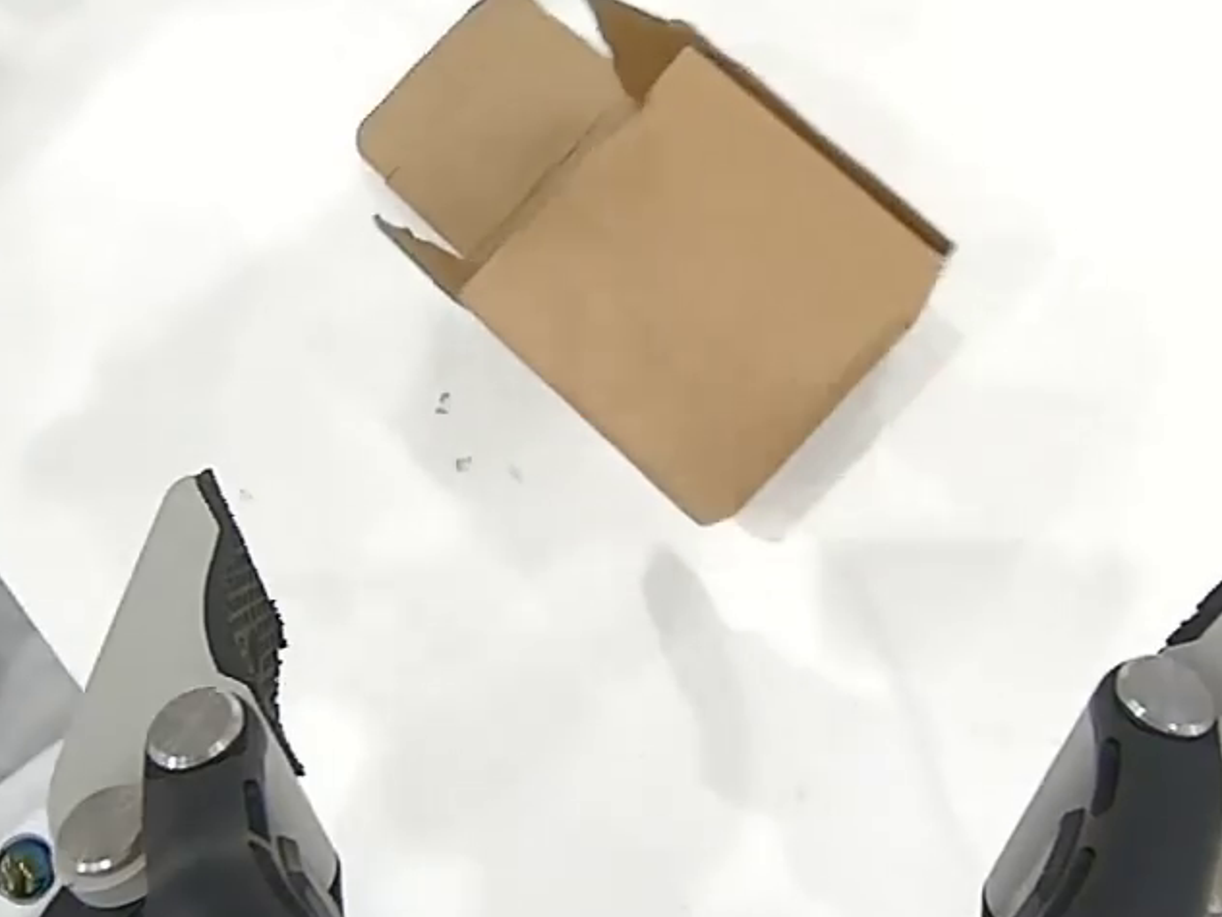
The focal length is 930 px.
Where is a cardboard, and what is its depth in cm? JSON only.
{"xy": [650, 229], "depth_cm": 21.4}
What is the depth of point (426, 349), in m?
0.30
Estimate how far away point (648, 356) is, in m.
0.21
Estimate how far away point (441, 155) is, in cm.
30.5
